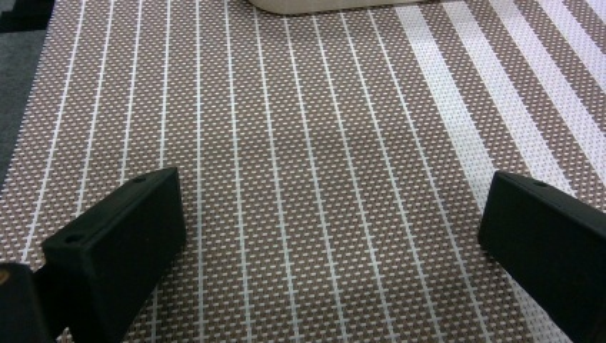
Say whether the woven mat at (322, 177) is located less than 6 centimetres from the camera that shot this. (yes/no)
no
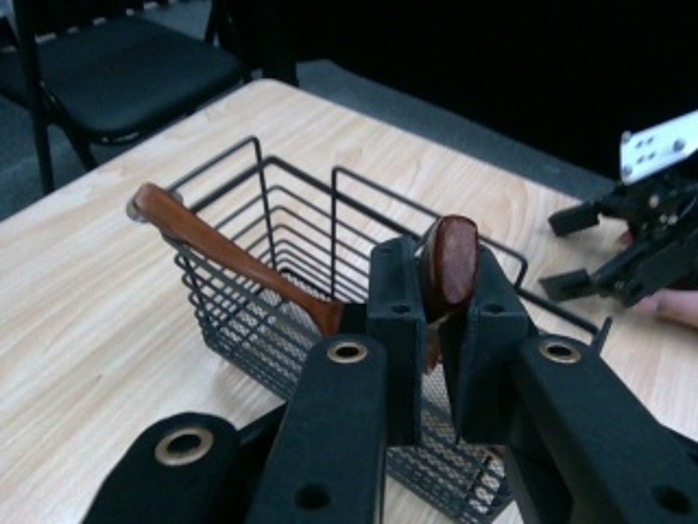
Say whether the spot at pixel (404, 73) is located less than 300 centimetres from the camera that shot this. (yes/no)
yes
